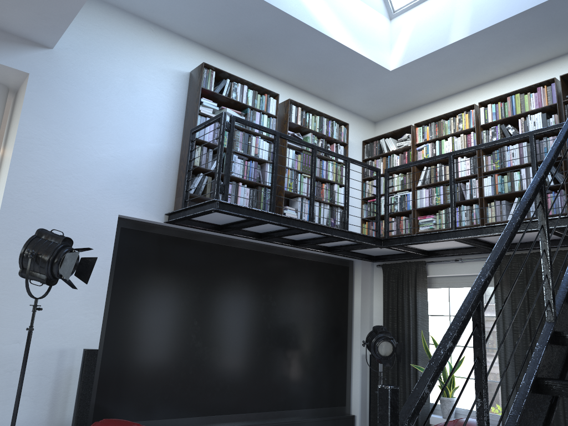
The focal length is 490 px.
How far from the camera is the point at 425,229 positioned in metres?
5.97

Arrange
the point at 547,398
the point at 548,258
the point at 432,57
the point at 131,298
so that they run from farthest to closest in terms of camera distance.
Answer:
the point at 432,57, the point at 131,298, the point at 548,258, the point at 547,398

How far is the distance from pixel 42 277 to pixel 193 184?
5.83 ft

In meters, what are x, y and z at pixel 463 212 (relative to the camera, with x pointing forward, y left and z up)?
(5.61, -2.05, -0.22)

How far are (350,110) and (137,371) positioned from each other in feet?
14.4

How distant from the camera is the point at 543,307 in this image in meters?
4.90

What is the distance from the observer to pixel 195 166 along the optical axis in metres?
4.94

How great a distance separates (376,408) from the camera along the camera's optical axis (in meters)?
6.07

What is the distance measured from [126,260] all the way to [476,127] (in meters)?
4.12

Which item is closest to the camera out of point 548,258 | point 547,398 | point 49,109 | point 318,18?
point 547,398

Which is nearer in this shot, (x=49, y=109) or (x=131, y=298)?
(x=49, y=109)

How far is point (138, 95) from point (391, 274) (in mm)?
3817

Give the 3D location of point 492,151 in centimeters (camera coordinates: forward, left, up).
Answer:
(563, -239, 48)

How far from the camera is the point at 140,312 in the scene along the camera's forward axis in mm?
4745

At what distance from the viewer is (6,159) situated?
4342 mm

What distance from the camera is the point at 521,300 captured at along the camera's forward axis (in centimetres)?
184

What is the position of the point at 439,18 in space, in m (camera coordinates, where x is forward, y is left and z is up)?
(5.48, -1.73, 1.95)

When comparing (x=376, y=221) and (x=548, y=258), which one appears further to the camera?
(x=376, y=221)

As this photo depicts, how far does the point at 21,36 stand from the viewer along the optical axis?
171 inches

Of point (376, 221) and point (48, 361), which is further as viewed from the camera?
point (376, 221)

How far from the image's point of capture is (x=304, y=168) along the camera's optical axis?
5.89 metres

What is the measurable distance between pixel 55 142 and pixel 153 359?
2223 mm

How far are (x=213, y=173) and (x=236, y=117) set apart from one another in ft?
2.65
